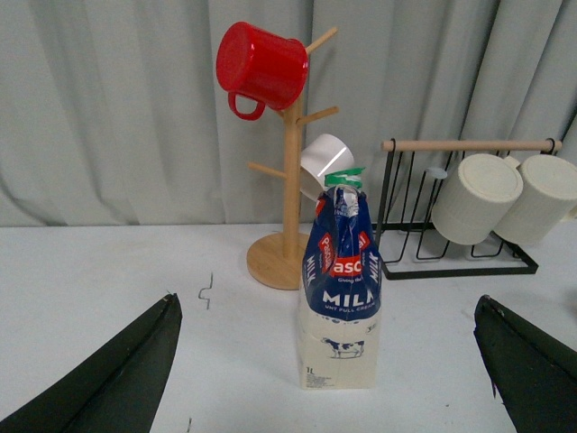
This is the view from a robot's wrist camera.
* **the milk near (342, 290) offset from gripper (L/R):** right: 31 millimetres
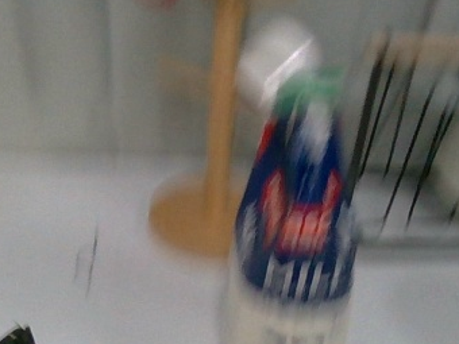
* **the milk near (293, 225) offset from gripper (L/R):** right: 36 millimetres
